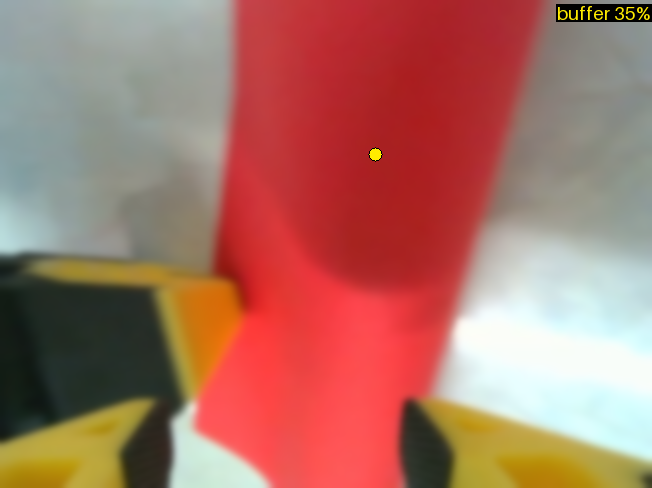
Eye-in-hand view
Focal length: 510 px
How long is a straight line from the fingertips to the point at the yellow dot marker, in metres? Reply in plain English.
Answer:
The gap from the gripper tips to the point at the yellow dot marker is around 0.076 m.
